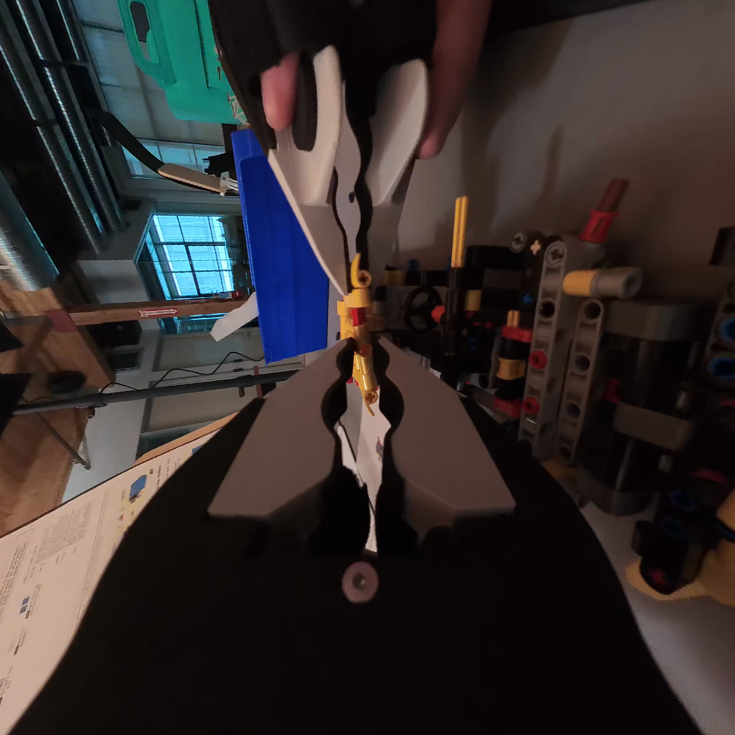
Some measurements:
(1) Camera distance of point (59, 185) in inches? Digits only.
Solution: 165
(2) What is the depth value of point (100, 493) in inches? Digits only.
Solution: 18
(3) Say the depth of point (300, 487). (Unit: inches) Digits only.
Solution: 3
(4) Is point (155, 503) or point (409, 531) the nearer one?
Solution: point (155, 503)
(5) Is point (687, 143) more than 1 in from where the picture was taken? True or false?
Solution: true
